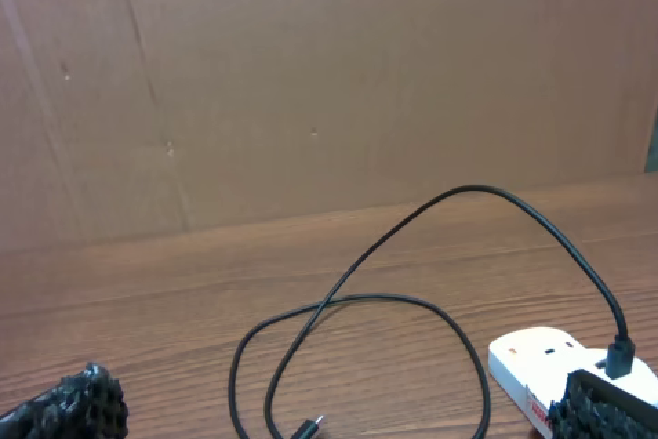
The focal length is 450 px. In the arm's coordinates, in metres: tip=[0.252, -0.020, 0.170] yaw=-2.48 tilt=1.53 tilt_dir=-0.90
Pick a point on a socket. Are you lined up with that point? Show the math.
Socket: at (557, 367)
Where the gripper would land if lowered straight down: below the picture
Gap right in the picture ≈ 0.120 m
Gap up in the picture ≈ 0.147 m
Picture right, in the arm's axes = (cos(yaw), sin(yaw)) = (cos(-2.48), sin(-2.48)) = (-0.789, -0.614)
Picture up, in the arm's axes = (-sin(yaw), cos(yaw)) = (0.614, -0.789)
Move = gap right · picture right + gap up · picture up = 0.120 · (-0.789, -0.614) + 0.147 · (0.614, -0.789) = (-0.004, -0.190) m
Target = tip + move = (0.252, -0.020) + (-0.004, -0.190) = (0.248, -0.210) m
Distance to move = √((-0.004)² + (-0.190)²) = 0.190 m
Lined up (within 0.02 m)? 0.190 ≥ 0.02, so no
